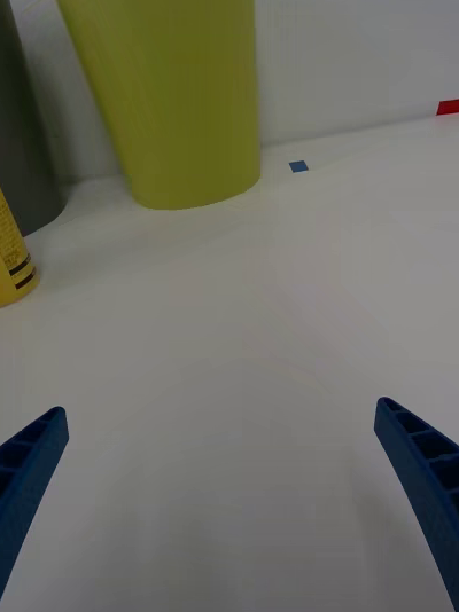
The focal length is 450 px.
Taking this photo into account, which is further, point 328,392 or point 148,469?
point 328,392

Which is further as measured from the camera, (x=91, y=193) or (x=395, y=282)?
(x=91, y=193)

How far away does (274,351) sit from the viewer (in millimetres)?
275

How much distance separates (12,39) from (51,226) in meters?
0.190

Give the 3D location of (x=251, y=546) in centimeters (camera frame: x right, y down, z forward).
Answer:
(0.9, 9.6, 18.3)

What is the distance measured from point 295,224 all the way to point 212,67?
163 millimetres

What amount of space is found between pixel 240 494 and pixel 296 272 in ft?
0.604

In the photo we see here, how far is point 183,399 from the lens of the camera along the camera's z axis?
253mm

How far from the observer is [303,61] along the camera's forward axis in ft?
1.863

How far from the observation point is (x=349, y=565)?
172 mm

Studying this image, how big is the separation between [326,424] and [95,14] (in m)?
0.376

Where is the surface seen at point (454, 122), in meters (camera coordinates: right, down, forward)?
(0.299, -0.245, 0.586)

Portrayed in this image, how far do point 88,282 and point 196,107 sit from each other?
0.637 feet

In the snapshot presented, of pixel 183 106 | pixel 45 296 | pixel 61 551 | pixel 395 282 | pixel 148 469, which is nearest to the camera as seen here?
pixel 61 551

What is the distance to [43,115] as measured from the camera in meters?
0.577

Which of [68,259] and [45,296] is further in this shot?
[68,259]

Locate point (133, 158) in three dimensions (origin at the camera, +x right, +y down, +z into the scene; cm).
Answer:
(-10.0, -15.4, 46.2)

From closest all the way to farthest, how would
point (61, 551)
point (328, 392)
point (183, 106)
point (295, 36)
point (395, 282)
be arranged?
point (61, 551), point (328, 392), point (395, 282), point (183, 106), point (295, 36)

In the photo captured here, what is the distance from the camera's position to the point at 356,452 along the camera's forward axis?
0.689 feet

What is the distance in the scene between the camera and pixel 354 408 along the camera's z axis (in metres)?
0.230

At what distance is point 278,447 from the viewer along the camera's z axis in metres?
0.219

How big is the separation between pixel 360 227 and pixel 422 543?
0.267 meters

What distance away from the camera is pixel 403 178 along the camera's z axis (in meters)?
0.460
